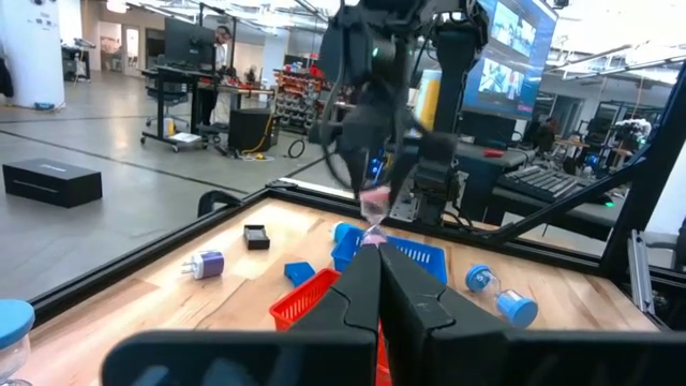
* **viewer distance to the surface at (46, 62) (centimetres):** 461.5
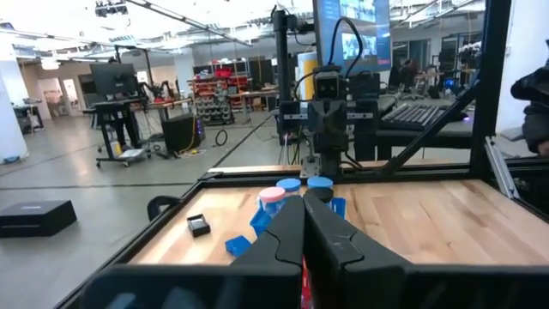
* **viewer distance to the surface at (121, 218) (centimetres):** 250.6
